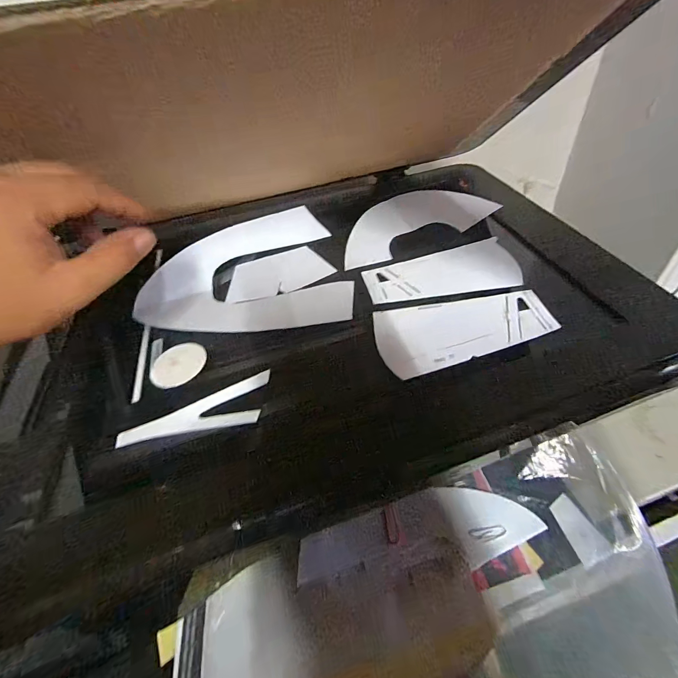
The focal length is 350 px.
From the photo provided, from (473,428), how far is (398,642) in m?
0.174

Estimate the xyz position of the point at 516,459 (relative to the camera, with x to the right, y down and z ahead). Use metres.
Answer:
(0.181, 0.120, 0.349)

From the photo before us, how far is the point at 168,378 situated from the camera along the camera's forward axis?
294 millimetres

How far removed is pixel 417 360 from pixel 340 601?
0.209 metres

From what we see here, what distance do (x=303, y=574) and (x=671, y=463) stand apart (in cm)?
45.0

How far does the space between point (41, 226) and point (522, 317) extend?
12.72 inches

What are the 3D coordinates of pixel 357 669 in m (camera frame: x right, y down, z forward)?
(0.015, 0.246, 0.279)

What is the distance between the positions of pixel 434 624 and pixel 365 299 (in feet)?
0.891

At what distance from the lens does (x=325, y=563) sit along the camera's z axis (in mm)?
313

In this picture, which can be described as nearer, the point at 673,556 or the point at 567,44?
the point at 567,44

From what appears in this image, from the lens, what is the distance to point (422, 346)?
281 mm

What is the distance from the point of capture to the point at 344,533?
323 mm

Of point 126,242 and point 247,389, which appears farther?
point 247,389

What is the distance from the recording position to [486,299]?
1.001 ft

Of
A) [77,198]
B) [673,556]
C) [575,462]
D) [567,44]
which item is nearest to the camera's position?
[77,198]

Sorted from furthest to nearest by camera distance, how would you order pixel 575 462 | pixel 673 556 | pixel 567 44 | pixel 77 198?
pixel 673 556 > pixel 575 462 > pixel 567 44 > pixel 77 198

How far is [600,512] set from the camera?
31.0 centimetres

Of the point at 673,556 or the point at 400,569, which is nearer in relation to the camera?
the point at 400,569

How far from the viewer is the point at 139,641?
14.05 inches

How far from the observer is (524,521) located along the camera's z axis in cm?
31.1

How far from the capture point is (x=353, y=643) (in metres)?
0.287

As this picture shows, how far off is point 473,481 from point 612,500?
4.86 inches

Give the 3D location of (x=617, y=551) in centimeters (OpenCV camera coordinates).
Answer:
(24.0, 18.1, 29.5)
